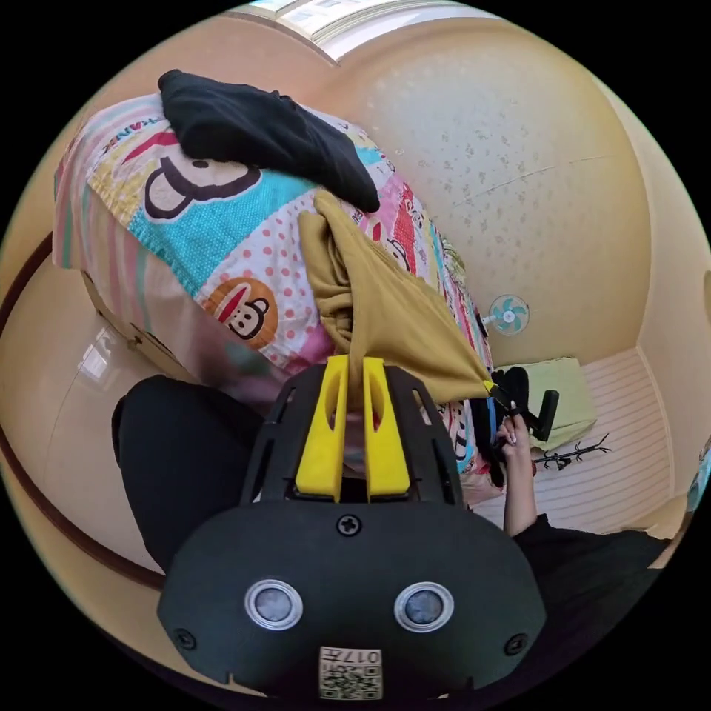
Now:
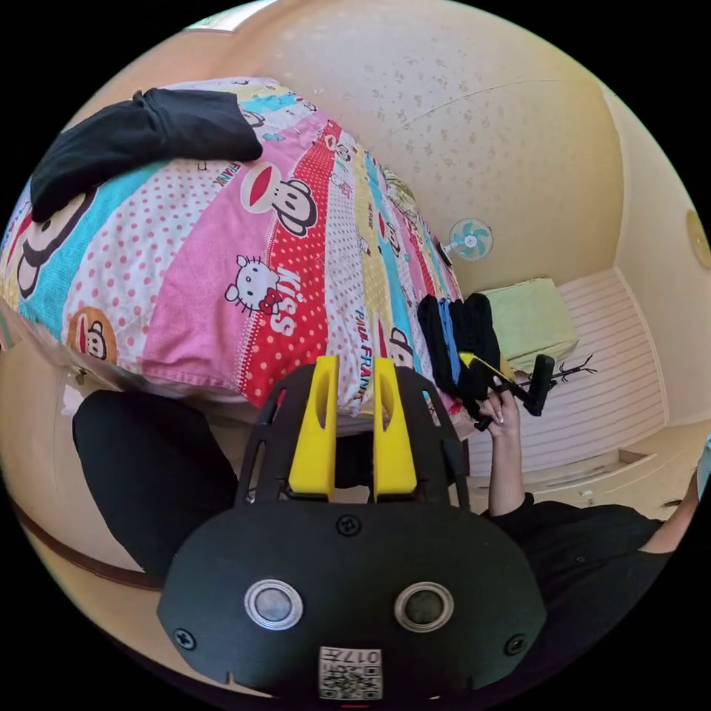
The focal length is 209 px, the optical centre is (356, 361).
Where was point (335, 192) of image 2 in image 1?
[418, 257]
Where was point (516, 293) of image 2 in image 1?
[543, 370]
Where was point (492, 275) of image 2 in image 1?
[524, 350]
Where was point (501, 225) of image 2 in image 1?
[537, 303]
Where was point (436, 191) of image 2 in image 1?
[484, 266]
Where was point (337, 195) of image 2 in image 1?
[419, 261]
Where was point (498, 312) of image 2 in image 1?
hidden
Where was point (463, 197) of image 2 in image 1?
[507, 274]
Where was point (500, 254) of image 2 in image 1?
[532, 331]
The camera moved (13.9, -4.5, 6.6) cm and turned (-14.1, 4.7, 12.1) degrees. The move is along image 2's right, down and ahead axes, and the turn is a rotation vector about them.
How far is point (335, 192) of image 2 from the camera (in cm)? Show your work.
Same point in image 1: (418, 257)
Lens distortion: too large to triangulate
Estimated depth: about 53.1 cm
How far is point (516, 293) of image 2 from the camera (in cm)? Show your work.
Same point in image 1: (543, 370)
Lens distortion: too large to triangulate
Estimated depth: about 201.7 cm
